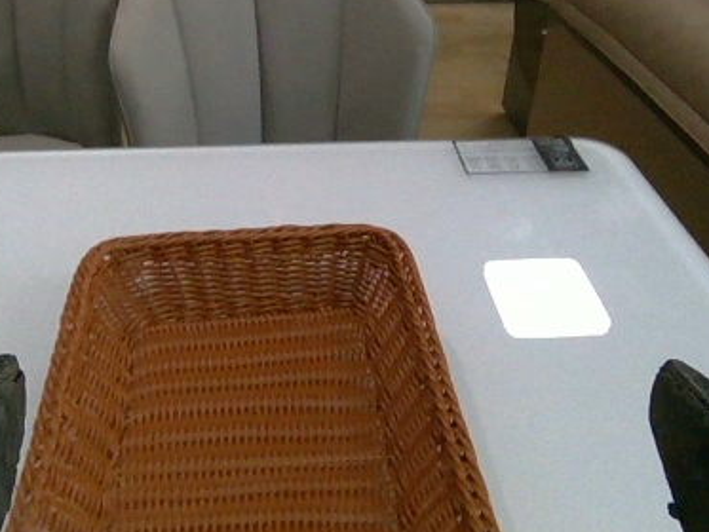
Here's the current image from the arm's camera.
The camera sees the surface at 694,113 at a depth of 116.5 cm.
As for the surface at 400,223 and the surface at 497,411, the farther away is the surface at 400,223.
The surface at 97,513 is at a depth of 43.4 cm.
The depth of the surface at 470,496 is 40.3 cm.
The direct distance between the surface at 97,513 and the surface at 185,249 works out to 20.5 cm.
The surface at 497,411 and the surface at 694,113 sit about 81.2 cm from each other.
